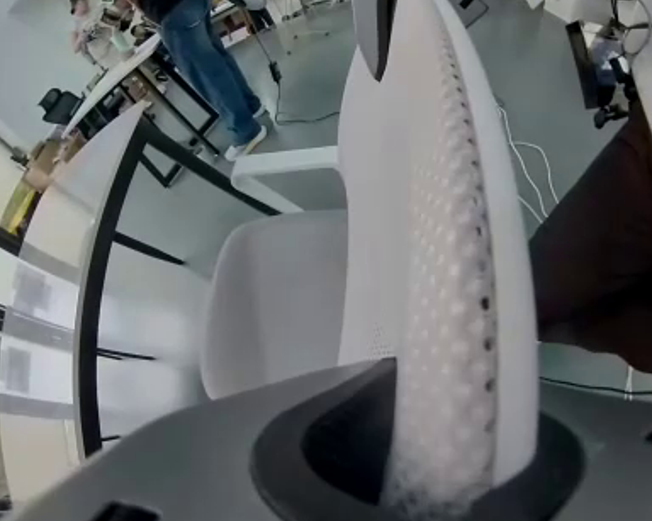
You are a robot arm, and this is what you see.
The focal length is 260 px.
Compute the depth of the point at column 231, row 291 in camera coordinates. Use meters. 0.608 m.
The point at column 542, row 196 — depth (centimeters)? 76.1 cm.
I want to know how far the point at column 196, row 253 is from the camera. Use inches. 54.8 in.
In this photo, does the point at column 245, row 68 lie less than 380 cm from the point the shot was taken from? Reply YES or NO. YES.
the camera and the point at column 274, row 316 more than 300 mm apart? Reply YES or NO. YES.
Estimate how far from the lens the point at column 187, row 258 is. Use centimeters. 140.6 cm.
